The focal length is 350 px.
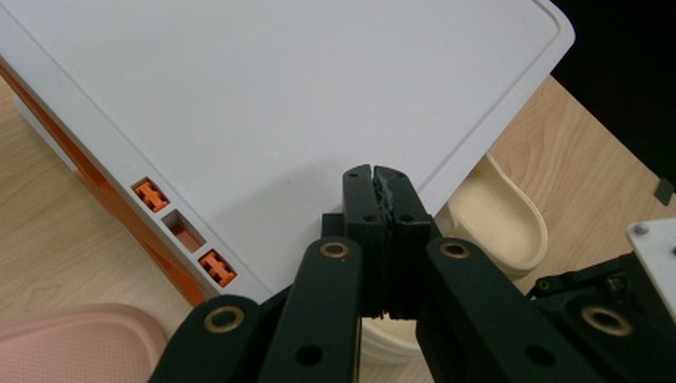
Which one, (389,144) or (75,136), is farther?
(389,144)

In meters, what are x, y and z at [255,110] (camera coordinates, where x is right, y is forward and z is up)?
(-0.027, 0.115, 0.027)

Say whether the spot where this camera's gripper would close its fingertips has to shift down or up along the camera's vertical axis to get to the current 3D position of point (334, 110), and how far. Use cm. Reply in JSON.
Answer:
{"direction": "up", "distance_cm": 3.1}

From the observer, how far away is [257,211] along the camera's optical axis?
10.1 cm

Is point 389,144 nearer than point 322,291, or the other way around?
point 322,291

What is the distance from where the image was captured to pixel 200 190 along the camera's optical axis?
9.8 cm

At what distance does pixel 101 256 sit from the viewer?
23.2cm

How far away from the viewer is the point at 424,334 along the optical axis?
0.254 ft

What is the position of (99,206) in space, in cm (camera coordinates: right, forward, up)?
(-16.9, 24.3, -1.1)

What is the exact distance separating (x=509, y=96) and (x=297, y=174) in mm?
108

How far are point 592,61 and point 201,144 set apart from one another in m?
0.675

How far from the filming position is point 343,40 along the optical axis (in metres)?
0.141

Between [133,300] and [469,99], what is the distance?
23.6 centimetres

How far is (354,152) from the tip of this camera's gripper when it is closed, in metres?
0.019

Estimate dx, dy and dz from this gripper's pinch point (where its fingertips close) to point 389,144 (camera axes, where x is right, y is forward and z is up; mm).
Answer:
(9, 15, 19)

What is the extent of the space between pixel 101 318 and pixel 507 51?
26.3cm

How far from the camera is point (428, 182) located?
12.4 cm

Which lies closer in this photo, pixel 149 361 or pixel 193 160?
pixel 193 160

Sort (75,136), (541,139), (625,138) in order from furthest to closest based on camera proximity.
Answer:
(625,138) > (541,139) > (75,136)

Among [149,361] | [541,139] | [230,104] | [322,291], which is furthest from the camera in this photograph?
[541,139]

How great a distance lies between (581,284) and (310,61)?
0.692ft

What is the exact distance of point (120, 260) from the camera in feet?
0.769

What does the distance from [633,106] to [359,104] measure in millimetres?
610

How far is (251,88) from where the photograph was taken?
0.118 m

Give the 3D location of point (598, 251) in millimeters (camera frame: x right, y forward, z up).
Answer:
(286, 377, -65)

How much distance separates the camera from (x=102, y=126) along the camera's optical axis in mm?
94

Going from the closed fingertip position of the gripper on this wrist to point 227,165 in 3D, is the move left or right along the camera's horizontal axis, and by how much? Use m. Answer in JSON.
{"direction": "left", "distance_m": 0.043}
